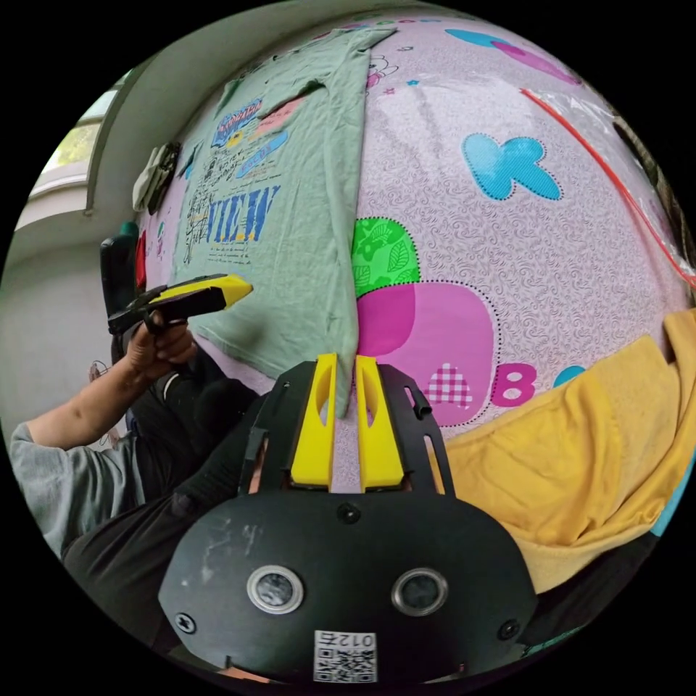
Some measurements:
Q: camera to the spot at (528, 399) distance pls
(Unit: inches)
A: Approx. 5.8 in
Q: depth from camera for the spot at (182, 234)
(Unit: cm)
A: Approx. 37.3 cm
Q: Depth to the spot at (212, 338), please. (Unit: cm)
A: Approx. 34.8 cm
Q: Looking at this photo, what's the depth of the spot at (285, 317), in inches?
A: Approx. 9.9 in
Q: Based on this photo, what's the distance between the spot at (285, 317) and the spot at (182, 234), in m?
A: Approx. 0.464 m
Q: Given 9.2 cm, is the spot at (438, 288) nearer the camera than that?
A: Nope
